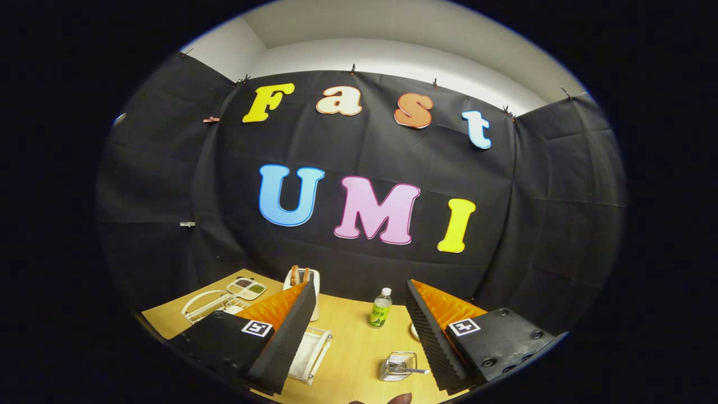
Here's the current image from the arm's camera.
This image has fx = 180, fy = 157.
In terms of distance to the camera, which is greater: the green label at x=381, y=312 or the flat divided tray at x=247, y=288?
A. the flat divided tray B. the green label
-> A. the flat divided tray
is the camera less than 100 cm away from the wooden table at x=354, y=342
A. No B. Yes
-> B. Yes
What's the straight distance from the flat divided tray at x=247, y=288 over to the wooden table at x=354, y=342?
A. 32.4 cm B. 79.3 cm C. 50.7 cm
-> C. 50.7 cm
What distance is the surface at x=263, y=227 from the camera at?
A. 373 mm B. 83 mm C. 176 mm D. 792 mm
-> D. 792 mm
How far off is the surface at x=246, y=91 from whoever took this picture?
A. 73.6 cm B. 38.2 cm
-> A. 73.6 cm
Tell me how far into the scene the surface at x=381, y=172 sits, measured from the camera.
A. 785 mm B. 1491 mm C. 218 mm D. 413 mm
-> A. 785 mm
